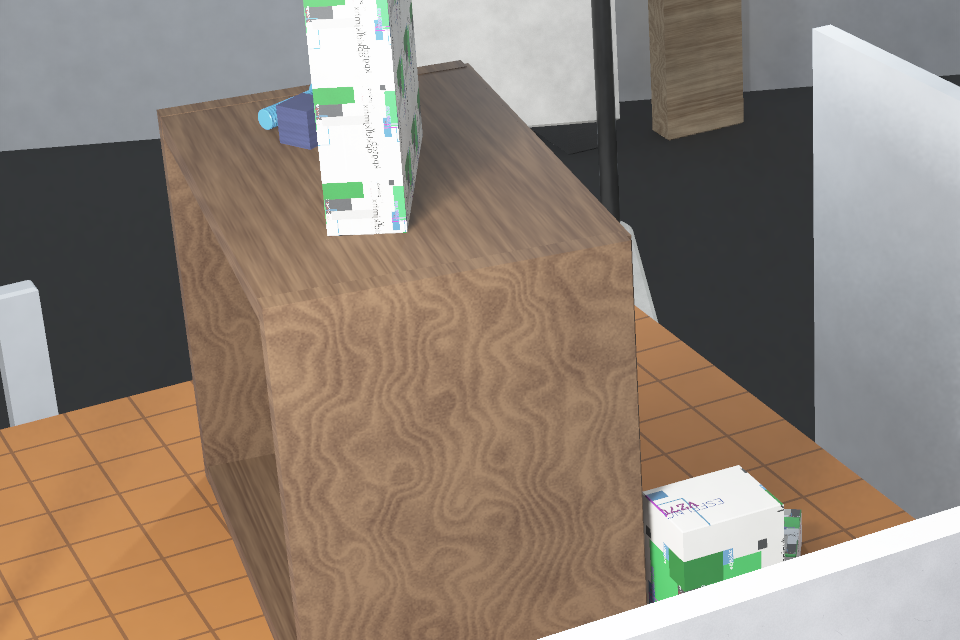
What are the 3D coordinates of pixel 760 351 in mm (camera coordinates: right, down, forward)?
(489, 55, 4089)

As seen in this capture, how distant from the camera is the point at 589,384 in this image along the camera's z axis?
151.2cm

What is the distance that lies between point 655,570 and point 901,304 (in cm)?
66.7

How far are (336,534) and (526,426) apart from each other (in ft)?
0.459

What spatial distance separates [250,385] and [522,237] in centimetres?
42.5

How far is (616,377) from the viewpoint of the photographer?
59.66 inches

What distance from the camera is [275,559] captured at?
1732mm

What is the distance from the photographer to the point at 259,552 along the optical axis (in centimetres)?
174.3

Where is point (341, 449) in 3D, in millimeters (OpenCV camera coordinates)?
(-87, 81, 1477)

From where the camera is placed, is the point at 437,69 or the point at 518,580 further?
the point at 437,69

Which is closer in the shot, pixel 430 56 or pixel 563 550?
pixel 563 550

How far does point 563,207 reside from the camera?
1.534 m

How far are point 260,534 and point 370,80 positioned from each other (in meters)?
0.441

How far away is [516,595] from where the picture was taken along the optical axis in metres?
1.561

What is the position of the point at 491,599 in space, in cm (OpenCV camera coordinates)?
(0.8, 18.5, 155.6)

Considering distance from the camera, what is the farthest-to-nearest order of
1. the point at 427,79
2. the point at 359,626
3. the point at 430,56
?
the point at 430,56, the point at 427,79, the point at 359,626

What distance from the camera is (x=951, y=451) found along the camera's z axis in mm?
2153

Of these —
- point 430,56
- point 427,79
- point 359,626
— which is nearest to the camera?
point 359,626

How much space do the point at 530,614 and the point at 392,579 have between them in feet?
0.342

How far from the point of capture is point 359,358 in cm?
145.5

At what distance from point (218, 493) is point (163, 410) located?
189mm

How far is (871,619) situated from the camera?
1116 mm

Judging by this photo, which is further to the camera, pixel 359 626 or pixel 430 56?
pixel 430 56
